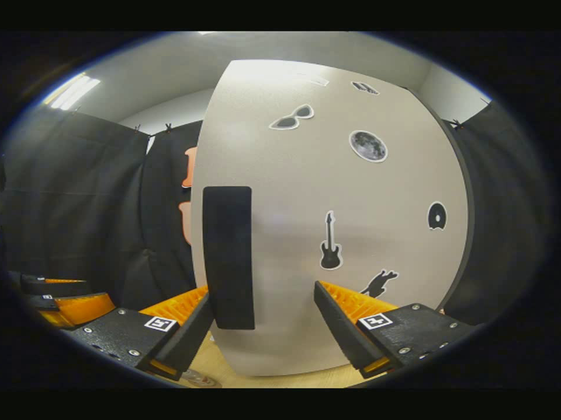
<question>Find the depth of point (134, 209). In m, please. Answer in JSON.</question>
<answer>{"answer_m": 0.792}</answer>
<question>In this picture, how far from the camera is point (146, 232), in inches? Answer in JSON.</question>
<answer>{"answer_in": 34.6}</answer>
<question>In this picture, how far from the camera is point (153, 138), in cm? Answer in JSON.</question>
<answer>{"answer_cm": 94.9}</answer>
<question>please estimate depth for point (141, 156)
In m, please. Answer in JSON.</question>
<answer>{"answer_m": 0.856}</answer>
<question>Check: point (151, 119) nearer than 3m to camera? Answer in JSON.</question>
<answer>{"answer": true}</answer>
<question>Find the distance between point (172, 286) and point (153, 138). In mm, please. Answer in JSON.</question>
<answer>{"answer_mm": 1048}</answer>
